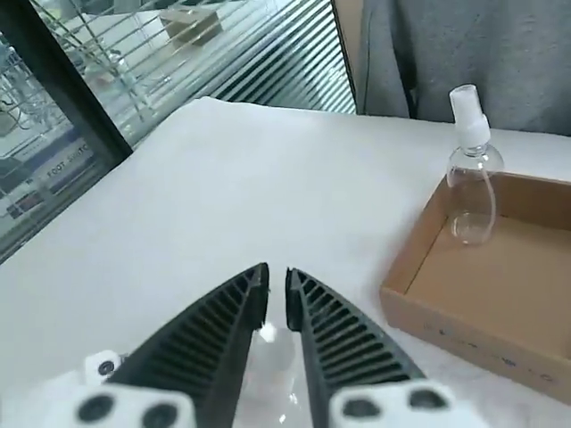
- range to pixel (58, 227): 608mm
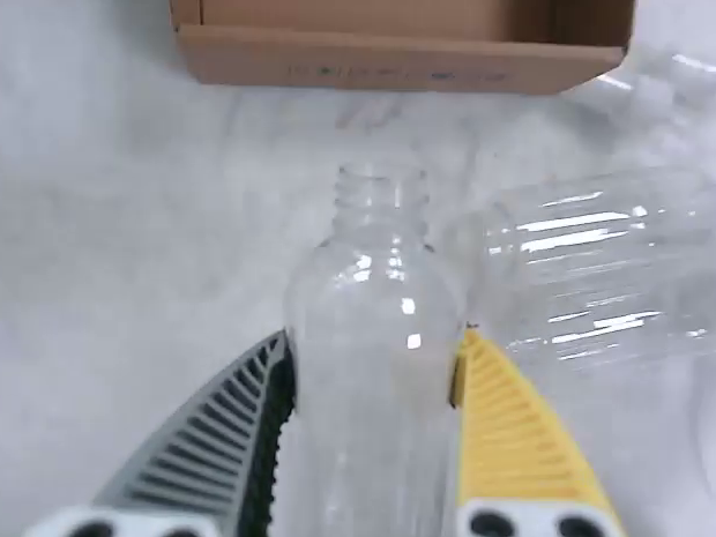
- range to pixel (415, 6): 226mm
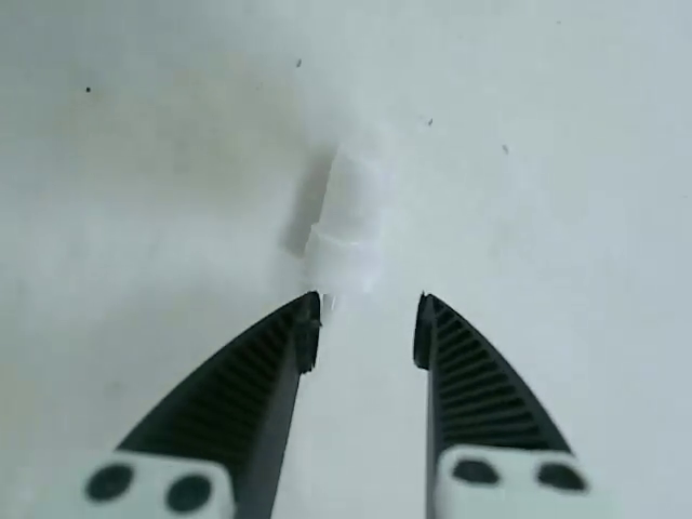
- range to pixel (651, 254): 183mm
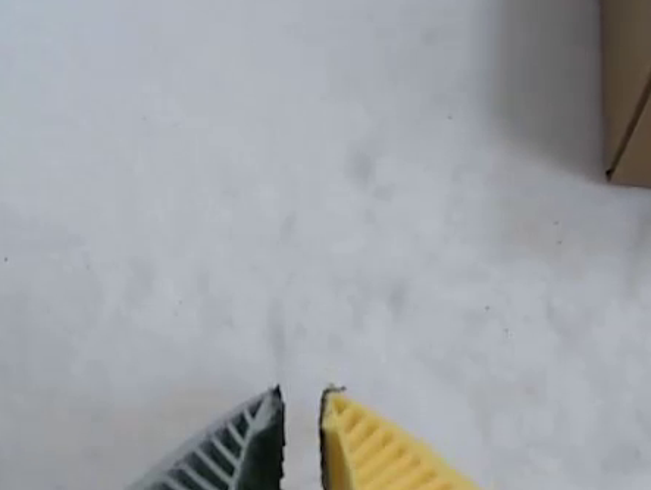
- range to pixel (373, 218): 206mm
